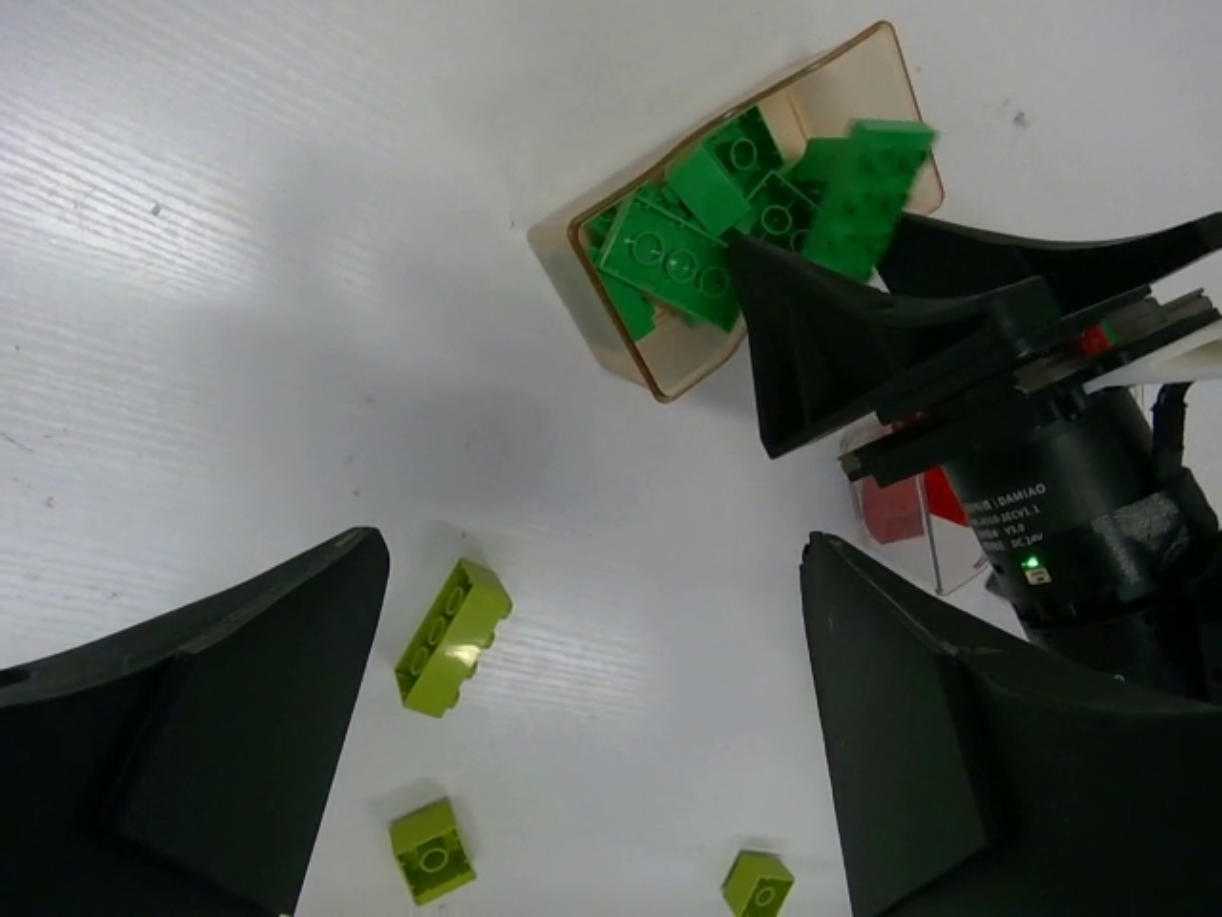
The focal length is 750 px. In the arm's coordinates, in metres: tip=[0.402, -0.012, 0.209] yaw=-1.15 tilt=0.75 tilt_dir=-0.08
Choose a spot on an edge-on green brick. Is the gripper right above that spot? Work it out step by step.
Edge-on green brick: at (757, 887)
Spot straight below the gripper: (414, 406)
Gap right in the image ≈ 0.190 m
Gap up in the image ≈ -0.311 m
Image right, in the arm's axes = (cos(yaw), sin(yaw)) = (cos(-1.15), sin(-1.15)) = (0.408, -0.913)
Image up, in the arm's axes = (-sin(yaw), cos(yaw)) = (0.913, 0.408)
Move = gap right × image right + gap up × image up = 0.190 × (0.408, -0.913) + (-0.311) × (0.913, 0.408) = (-0.206, -0.300) m
Target = tip + move = (0.402, -0.012) + (-0.206, -0.300) = (0.196, -0.312) m
Distance to move = √((-0.206)² + (-0.300)²) = 0.364 m
Lined up (within 0.02 m)? 0.364 ≥ 0.02, so no
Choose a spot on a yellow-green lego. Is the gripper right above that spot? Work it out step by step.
Yellow-green lego: at (426, 841)
Spot straight below the gripper: (414, 406)
Gap right in the image ≈ -0.009 m
Gap up in the image ≈ -0.208 m
Image right, in the arm's axes = (cos(yaw), sin(yaw)) = (cos(-1.15), sin(-1.15)) = (0.408, -0.913)
Image up, in the arm's axes = (-sin(yaw), cos(yaw)) = (0.913, 0.408)
Move = gap right × image right + gap up × image up = -0.009 × (0.408, -0.913) + (-0.208) × (0.913, 0.408) = (-0.194, -0.077) m
Target = tip + move = (0.402, -0.012) + (-0.194, -0.077) = (0.208, -0.089) m
Distance to move = √((-0.194)² + (-0.077)²) = 0.209 m
Lined up (within 0.02 m)? 0.209 ≥ 0.02, so no
